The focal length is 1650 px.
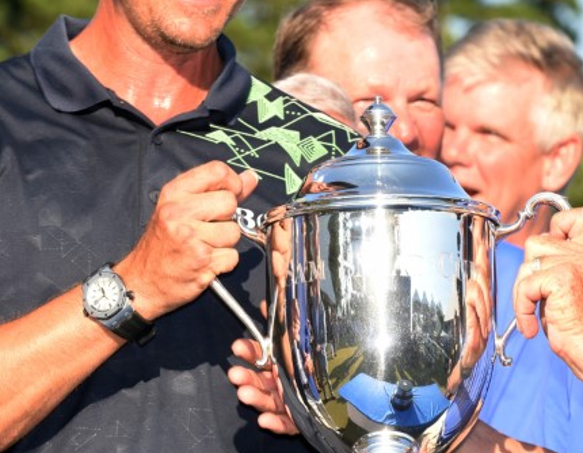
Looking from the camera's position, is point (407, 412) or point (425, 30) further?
point (425, 30)

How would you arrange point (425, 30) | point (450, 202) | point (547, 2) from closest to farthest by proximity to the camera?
point (450, 202) → point (425, 30) → point (547, 2)

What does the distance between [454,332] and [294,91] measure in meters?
1.80

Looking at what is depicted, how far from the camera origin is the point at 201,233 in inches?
113

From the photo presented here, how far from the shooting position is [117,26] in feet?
11.9

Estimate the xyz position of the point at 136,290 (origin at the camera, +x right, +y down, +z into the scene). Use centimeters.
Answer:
(-28, 12, 300)

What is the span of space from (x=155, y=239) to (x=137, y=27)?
789 millimetres

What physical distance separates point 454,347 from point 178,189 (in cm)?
57

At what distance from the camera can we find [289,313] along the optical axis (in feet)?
9.83

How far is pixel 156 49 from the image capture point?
360 cm

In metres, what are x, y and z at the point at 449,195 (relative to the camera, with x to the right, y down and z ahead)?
(0.28, -0.05, 2.92)

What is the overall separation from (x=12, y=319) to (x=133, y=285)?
0.36m

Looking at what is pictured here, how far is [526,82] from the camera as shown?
6101 mm

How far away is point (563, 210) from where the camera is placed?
3133 millimetres

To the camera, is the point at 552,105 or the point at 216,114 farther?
the point at 552,105

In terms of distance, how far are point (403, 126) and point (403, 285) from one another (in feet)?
7.94

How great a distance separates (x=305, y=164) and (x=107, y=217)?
0.50 metres

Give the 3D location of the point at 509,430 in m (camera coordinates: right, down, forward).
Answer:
(0.61, 0.57, 4.64)

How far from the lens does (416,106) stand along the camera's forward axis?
17.7ft

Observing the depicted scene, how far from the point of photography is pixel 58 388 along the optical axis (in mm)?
3036

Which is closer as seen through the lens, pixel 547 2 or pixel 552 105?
pixel 552 105

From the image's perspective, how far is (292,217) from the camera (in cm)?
297

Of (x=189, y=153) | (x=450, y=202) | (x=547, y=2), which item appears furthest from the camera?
(x=547, y=2)
